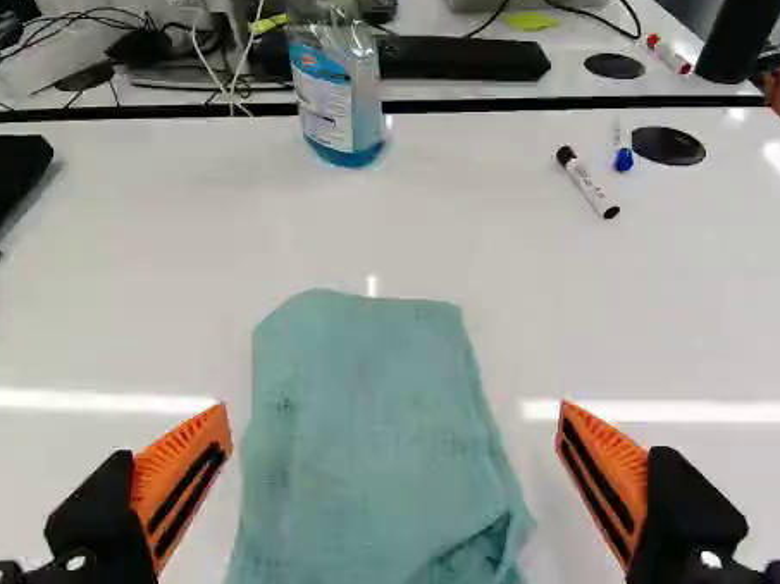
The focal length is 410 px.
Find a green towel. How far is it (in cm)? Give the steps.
Position in the image: (376, 488)
Opposite edges: (242, 489), (535, 518)
Size in the image = √((535 - 242)² + (518 - 489)²) = 294 px
True size ≈ 17.2 cm
Distance from the camera = focal length · true size / size in the image = 410 · 17.2 / 294 = 24.0 cm
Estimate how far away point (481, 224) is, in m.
0.418
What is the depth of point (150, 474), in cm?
12.9
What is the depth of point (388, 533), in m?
0.215
